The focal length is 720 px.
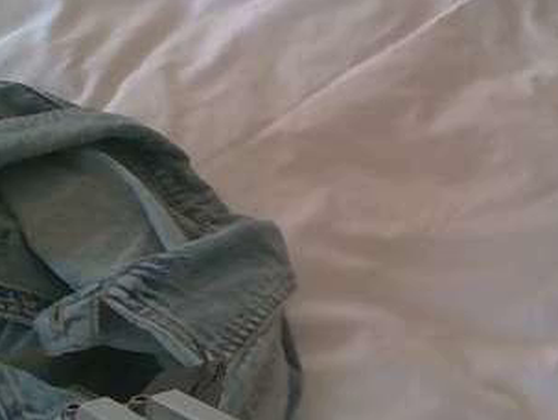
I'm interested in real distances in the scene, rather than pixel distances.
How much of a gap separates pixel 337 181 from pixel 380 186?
41mm

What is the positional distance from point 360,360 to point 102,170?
0.249m

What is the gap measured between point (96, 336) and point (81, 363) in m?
0.058

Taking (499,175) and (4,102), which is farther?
(499,175)

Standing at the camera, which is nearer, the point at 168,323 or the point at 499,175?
the point at 168,323

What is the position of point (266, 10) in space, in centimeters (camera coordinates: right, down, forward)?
(-1.2, -20.7, 74.9)

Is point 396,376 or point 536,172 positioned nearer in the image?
point 396,376

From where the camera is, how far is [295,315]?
1.945 ft

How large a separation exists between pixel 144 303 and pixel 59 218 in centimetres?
13.1

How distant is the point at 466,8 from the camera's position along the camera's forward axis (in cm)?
80.2

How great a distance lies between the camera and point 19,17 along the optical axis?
0.687 meters

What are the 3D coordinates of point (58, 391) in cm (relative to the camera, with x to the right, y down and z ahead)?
(-11.5, 9.6, 39.5)

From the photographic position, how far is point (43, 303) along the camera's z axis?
19.05 inches

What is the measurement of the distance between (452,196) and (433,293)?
10.5cm

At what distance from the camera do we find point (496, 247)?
2.171 feet

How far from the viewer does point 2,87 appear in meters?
0.550

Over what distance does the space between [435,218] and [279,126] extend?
17.1cm

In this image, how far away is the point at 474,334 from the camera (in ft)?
2.030

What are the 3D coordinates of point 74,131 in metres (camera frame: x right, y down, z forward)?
(-0.140, -0.055, 0.520)

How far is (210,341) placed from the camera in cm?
40.1

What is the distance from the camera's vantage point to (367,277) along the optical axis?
2.053 ft

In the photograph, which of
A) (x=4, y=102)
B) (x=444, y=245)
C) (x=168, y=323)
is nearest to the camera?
(x=168, y=323)

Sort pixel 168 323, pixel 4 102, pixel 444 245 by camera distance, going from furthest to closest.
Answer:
pixel 444 245 → pixel 4 102 → pixel 168 323
